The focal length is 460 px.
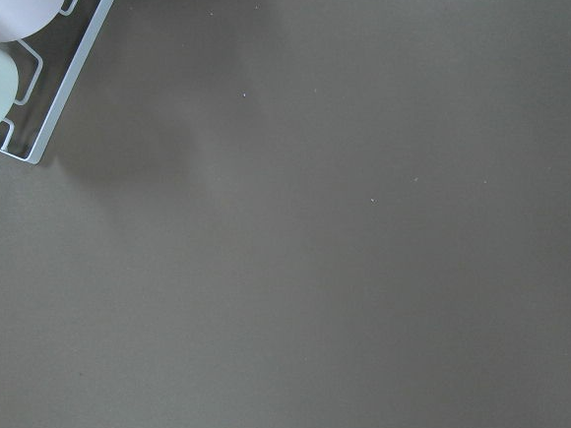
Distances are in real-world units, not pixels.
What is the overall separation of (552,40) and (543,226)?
0.504 feet

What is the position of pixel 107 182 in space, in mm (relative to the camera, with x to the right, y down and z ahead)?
(-149, -26, 384)

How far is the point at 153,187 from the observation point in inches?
15.04

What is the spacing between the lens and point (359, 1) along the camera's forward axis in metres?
0.387

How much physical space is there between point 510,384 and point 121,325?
31.2 centimetres

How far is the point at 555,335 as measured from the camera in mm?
355

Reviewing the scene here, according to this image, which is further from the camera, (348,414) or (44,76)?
(44,76)

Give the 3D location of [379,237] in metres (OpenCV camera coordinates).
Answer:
(0.076, 0.019, 0.368)

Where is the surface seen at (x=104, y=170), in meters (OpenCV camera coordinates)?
(-0.152, -0.036, 0.386)

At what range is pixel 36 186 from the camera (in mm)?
387

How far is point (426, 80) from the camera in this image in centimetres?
37.8

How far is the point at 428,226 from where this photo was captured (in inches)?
14.44

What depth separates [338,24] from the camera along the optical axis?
15.20 inches

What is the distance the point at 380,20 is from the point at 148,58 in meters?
0.199

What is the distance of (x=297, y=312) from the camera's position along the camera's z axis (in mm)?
367

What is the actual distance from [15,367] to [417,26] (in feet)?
1.434

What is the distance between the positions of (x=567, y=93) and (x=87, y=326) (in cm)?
43.5

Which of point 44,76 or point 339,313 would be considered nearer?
point 339,313

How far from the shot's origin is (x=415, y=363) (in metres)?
0.359

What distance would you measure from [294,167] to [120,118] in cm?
15.4
